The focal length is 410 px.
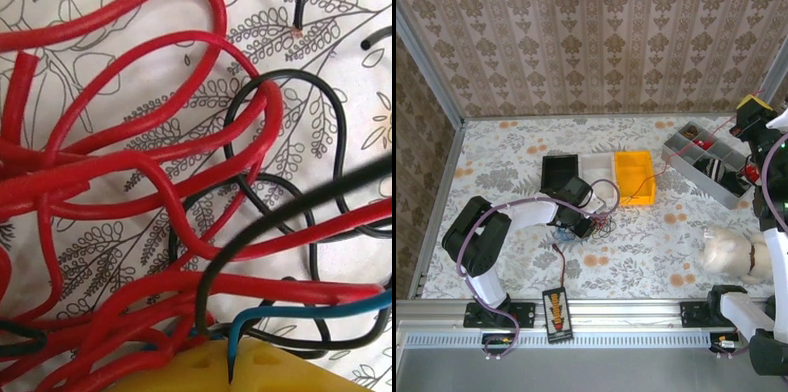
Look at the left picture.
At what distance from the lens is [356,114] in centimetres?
9.5

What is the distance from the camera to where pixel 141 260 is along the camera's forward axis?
0.09 meters

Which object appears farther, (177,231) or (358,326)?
(358,326)

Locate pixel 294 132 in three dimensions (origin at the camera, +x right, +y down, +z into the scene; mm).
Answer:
(22, -14, 93)

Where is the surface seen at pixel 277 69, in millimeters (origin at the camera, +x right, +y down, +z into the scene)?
(18, -28, 91)

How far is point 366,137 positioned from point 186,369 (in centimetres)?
6.6

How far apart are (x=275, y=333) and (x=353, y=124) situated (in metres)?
0.05

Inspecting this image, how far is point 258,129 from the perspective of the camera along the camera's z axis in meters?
0.09

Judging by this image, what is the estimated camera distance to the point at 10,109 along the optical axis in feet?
0.25

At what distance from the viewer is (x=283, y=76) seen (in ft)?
0.30

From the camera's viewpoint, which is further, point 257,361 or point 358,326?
point 358,326

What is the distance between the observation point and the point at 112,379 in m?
0.07

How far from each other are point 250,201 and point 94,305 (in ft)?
0.14

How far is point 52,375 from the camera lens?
76 millimetres

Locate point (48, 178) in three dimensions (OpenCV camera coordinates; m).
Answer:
(-0.022, -0.003, 0.064)

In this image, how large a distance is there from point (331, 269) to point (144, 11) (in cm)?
7.1

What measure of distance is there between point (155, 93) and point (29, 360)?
60mm

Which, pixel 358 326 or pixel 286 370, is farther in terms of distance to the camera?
pixel 358 326

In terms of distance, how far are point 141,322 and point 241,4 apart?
0.227ft

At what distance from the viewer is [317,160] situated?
3.73 inches

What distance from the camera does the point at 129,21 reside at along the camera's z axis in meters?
0.09
